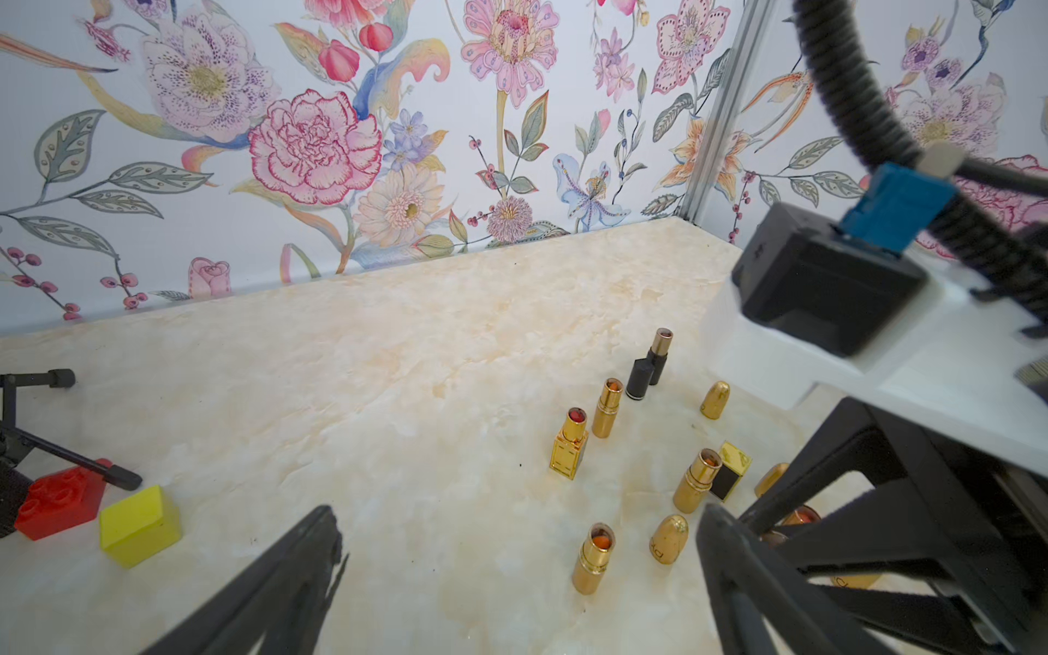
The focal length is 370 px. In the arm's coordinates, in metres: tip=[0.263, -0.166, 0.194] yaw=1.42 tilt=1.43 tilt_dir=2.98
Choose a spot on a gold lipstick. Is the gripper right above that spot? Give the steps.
Gold lipstick: at (606, 412)
Where the gripper would land: below the picture
Offset right in the picture ≈ 0.092 m
Offset up in the picture ≈ 0.182 m
Picture right, in the arm's axes = (cos(yaw), sin(yaw)) = (cos(1.42), sin(1.42)) = (0.150, 0.989)
Picture up, in the arm's axes = (-sin(yaw), cos(yaw)) = (-0.989, 0.150)
Move = offset right · picture right + offset up · picture up = 0.092 · (0.150, 0.989) + 0.182 · (-0.989, 0.150) = (-0.166, 0.118) m
New position = tip + move = (0.263, -0.166) + (-0.166, 0.118) = (0.097, -0.048) m
Distance to move = √((-0.166)² + 0.118²) = 0.204 m
Lined up (within 0.02 m)? 0.204 ≥ 0.02, so no
